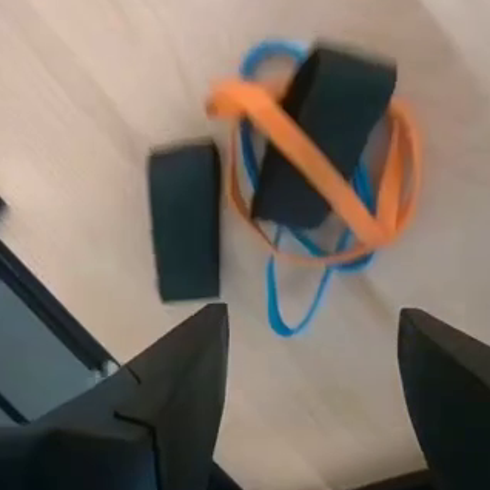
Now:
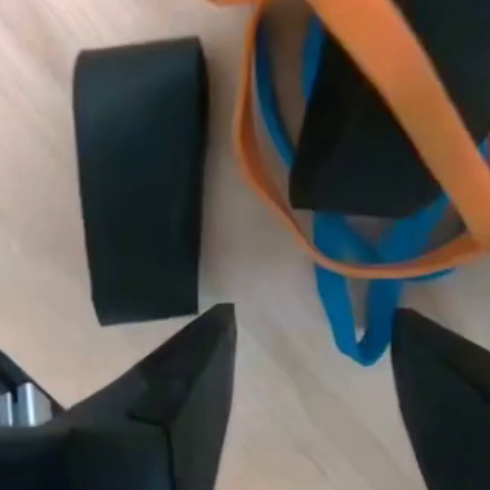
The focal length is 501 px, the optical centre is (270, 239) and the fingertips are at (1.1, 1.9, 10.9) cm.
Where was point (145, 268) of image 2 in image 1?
[189, 268]
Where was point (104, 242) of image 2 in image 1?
[166, 254]
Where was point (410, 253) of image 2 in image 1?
[332, 251]
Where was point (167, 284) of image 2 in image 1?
[201, 277]
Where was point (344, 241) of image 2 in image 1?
[302, 247]
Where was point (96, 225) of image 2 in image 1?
[162, 249]
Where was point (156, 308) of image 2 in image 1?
[196, 292]
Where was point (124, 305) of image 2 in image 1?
[177, 290]
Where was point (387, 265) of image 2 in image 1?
[321, 258]
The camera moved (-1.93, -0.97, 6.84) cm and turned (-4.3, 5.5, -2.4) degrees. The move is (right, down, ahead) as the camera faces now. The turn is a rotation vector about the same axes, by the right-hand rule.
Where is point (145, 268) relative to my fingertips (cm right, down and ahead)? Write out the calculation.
Same point in image 1: (189, 268)
Lens distortion: small
With the camera's turn undone = (189, 268) rotated by (4.3, -5.5, 2.4) degrees = (138, 226)
Disparity in y = 226 − 268 = -42 px
Pixels from centre = 226 − 239 = -13 px
Depth = (focal length × move down − pixels from centre × move ahead) ÷ disparity = (501 × (-0.97) − (-13) × 6.84) ÷ (-42) = (-485.97 − (-88.92)) ÷ (-42) = -397.05 ÷ (-42) = 9.5 cm
Right of the camera = (x − centre x) × depth ÷ focal length = (145 − 270) × 9.5 ÷ 501 = -2.4 cm
Down from the camera = (y − centre y) × depth ÷ focal length = (268 − 239) × 9.5 ÷ 501 = 0.5 cm
From the fingertips = (right, down, depth) − fingertips = (-2.4, 0.5, 9.5) − (1.1, 1.9, 10.9) = (-3.5, -1.4, -1.4) cm
Between the fingers? maybe
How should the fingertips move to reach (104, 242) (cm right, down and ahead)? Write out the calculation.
Same point in image 1: (166, 254)
Lens distortion: small
With the camera's turn undone = (166, 254) rotated by (4.3, -5.5, 2.4) degrees = (115, 211)
Disparity in y = 211 − 242 = -31 px
Pixels from centre = 211 − 239 = -28 px
Depth = (focal length × move down − pixels from centre × move ahead) ÷ disparity = (501 × (-0.97) − (-28) × 6.84) ÷ (-31) = (-485.97 − (-191.52)) ÷ (-31) = -294.45 ÷ (-31) = 9.5 cm
Right of the camera = (x − centre x) × depth ÷ focal length = (104 − 270) × 9.5 ÷ 501 = -3.1 cm
Down from the camera = (y − centre y) × depth ÷ focal length = (242 − 239) × 9.5 ÷ 501 = 0.1 cm
From the fingertips = (right, down, depth) − fingertips = (-3.1, 0.1, 9.5) − (1.1, 1.9, 10.9) = (-4.2, -1.8, -1.4) cm
Between the fingers? no
